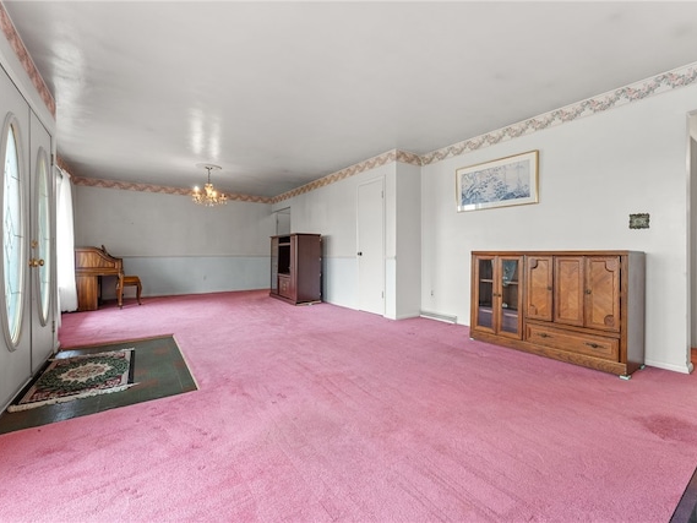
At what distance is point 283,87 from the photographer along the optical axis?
10.5 ft

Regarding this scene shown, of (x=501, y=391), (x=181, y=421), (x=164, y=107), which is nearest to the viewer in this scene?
(x=181, y=421)

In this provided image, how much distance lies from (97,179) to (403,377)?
26.0 feet

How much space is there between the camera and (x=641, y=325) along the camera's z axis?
2962 mm

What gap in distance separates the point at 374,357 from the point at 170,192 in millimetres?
7130

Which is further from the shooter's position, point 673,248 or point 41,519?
point 673,248

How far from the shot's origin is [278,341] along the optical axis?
12.8 feet

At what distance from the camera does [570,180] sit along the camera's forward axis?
3524 millimetres

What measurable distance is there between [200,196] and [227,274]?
3.04m

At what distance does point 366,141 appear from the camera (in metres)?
4.76

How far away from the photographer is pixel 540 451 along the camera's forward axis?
169 centimetres

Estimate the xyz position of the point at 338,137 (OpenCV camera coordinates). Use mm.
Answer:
(-129, -1691, 4620)

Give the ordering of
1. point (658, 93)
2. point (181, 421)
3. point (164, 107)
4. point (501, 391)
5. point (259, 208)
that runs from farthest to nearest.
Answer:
1. point (259, 208)
2. point (164, 107)
3. point (658, 93)
4. point (501, 391)
5. point (181, 421)

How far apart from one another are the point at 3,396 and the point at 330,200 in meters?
5.38

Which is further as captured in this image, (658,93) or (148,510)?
(658,93)

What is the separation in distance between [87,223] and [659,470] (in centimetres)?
934

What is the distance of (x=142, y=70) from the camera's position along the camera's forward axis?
2.93 meters

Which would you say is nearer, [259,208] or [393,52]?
[393,52]

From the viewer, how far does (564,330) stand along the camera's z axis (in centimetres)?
310

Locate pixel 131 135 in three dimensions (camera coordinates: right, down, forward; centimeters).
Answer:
(-289, -169, 460)

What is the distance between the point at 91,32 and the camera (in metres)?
2.46

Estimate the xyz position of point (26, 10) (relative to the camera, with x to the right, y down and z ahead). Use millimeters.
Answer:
(-2062, -1609, 2230)

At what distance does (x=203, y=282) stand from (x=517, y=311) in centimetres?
756
